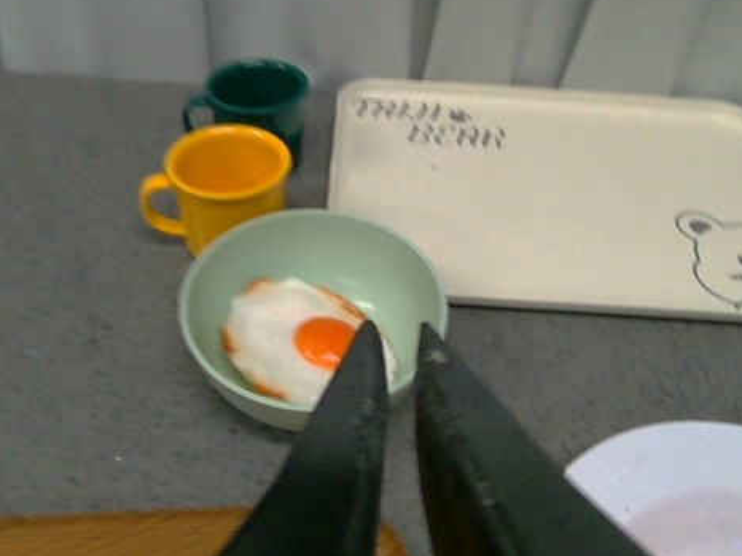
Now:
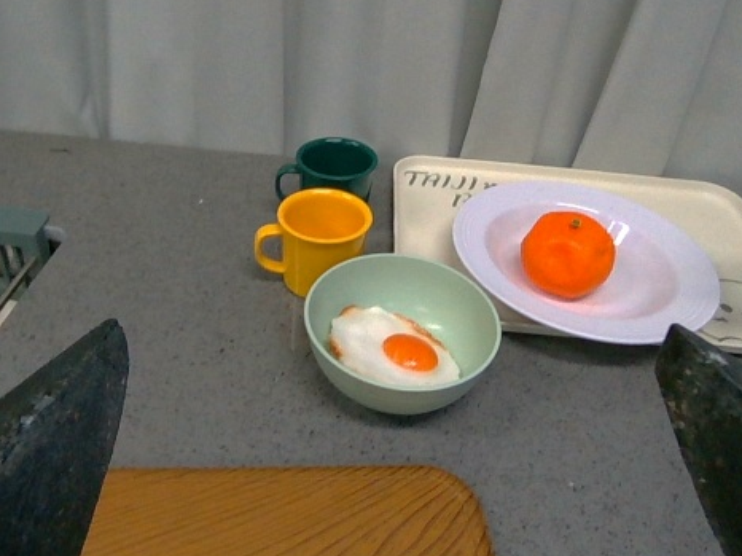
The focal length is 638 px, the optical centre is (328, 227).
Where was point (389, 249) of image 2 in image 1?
[321, 199]
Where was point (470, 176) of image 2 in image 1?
[432, 102]
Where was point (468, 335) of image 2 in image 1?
[408, 315]
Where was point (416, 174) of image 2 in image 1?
[366, 102]
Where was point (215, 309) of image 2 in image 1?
[94, 285]
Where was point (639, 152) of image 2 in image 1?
[640, 67]
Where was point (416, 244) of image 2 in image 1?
[358, 190]
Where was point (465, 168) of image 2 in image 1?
[426, 92]
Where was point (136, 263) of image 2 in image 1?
[4, 226]
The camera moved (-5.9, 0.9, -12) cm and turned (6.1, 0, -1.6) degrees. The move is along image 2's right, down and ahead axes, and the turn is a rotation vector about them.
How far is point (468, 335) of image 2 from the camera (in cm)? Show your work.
Same point in image 1: (408, 315)
Lens distortion: small
Corrected for the turn = (408, 315) rotated by (-6.1, 0, 1.6) degrees = (406, 388)
Shift in x = 406 - 468 = -62 px
Pixels from centre = 406 - 328 = 78 px
Depth = (focal length · move right - pixels from centre · move ahead) / shift = (638 · (-5.9) - 78 · (-12)) / (-62) = (-3764.2 - (-936)) / (-62) = -2828.2 / (-62) = 45.6 cm
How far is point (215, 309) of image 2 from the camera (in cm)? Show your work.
Same point in image 1: (94, 285)
Lens distortion: small
Corrected for the turn = (94, 285) rotated by (-6.1, 0, 1.6) degrees = (88, 348)
Shift in x = 88 - 215 = -127 px
Pixels from centre = 88 - 328 = -240 px
Depth = (focal length · move right - pixels from centre · move ahead) / shift = (638 · (-5.9) - (-240) · (-12)) / (-127) = (-3764.2 - 2880) / (-127) = -6644.2 / (-127) = 52.3 cm
